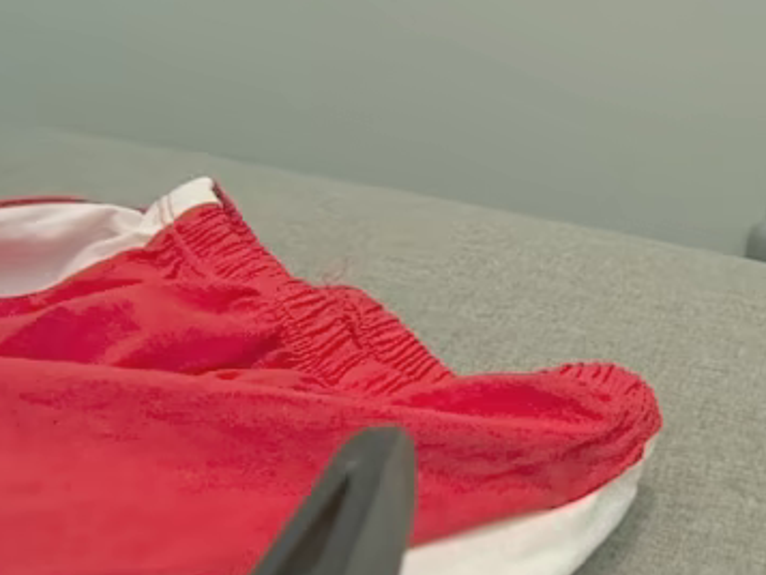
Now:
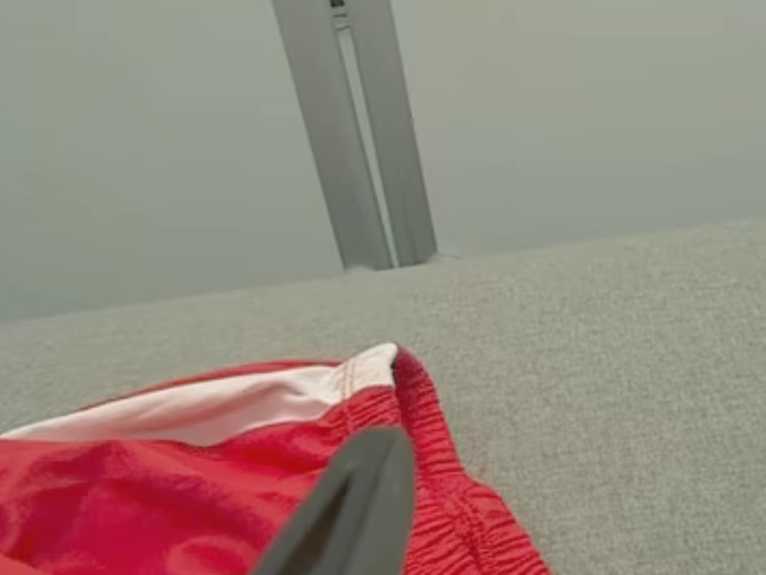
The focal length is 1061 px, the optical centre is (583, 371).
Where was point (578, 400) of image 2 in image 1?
out of view
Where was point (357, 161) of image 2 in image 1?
out of view
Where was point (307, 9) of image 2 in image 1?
out of view
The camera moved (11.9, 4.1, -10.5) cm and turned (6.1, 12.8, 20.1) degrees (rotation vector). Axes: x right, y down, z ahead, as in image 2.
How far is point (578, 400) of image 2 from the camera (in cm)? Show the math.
Match in image 1: out of view, so can't triangulate
Depth ≈ 37.0 cm
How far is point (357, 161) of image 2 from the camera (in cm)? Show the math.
Match in image 1: out of view, so can't triangulate
Depth ≈ 76.7 cm
